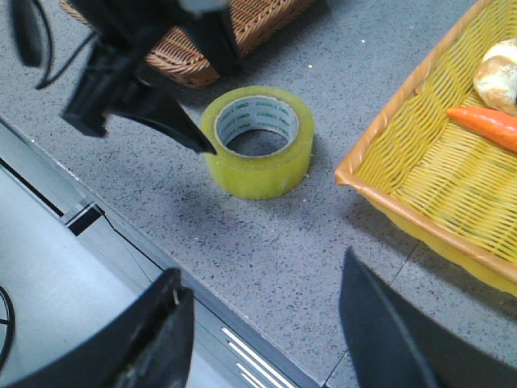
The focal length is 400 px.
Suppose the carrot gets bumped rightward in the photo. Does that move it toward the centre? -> no
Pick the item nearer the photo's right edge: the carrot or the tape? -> the carrot
